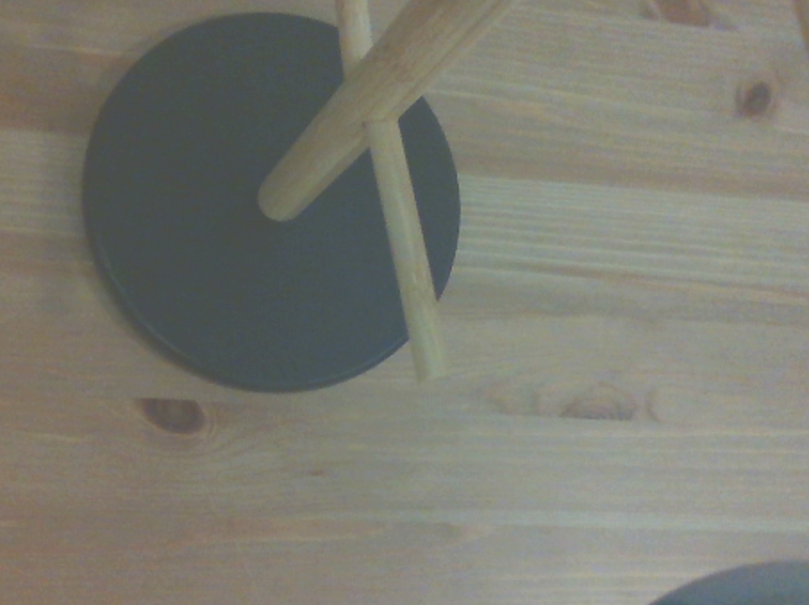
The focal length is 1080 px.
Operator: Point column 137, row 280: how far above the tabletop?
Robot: around 0.6 in
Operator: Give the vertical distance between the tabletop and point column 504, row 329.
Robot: around 0.0 in
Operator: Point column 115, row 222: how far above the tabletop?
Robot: around 0.6 in
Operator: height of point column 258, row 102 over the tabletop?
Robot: around 0.6 in
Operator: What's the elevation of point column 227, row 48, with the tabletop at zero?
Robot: around 0.6 in
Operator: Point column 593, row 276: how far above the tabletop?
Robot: around 0.0 in
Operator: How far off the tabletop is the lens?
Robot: around 17.0 in
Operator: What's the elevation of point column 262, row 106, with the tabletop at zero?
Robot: around 0.7 in
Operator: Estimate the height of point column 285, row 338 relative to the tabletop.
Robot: around 0.6 in
